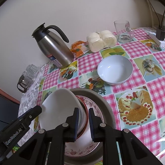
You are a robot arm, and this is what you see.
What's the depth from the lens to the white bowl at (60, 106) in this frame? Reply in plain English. Somewhere near 164 mm.
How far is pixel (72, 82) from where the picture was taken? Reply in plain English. Looks like 347 mm.
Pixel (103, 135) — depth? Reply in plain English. It's about 62 mm away.
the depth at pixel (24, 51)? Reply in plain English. I'd estimate 501 mm.
